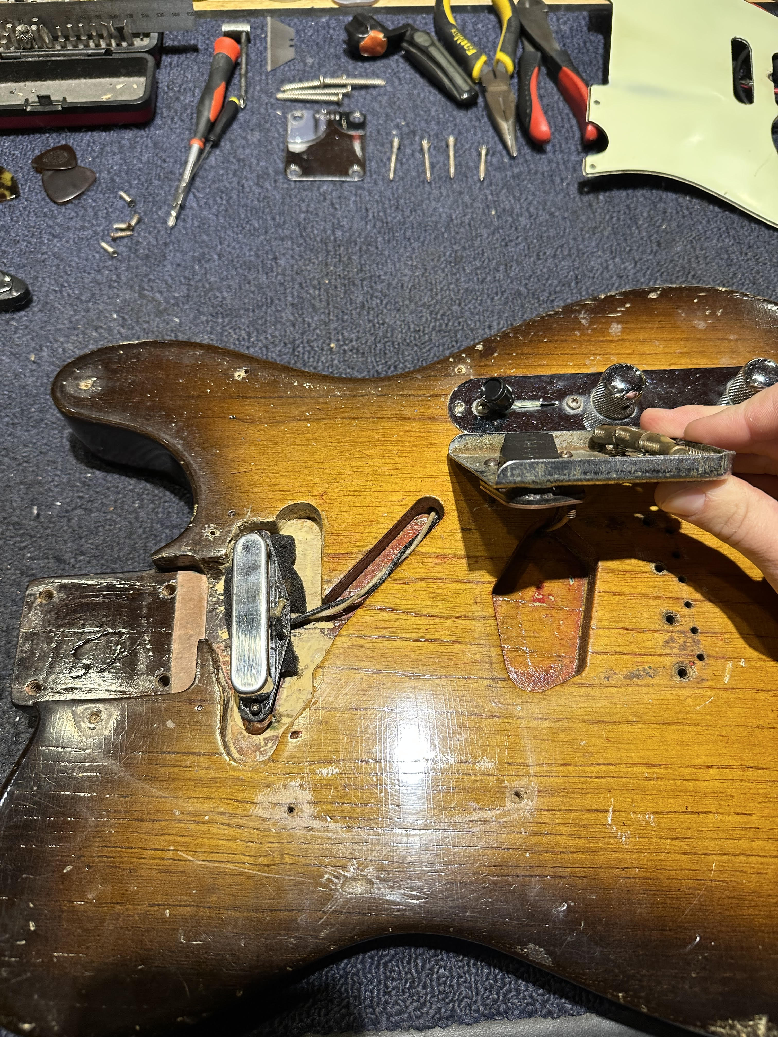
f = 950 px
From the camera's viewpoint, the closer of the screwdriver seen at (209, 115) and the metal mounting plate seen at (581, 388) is the metal mounting plate.
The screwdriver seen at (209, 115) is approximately 2.1 centimetres in width.
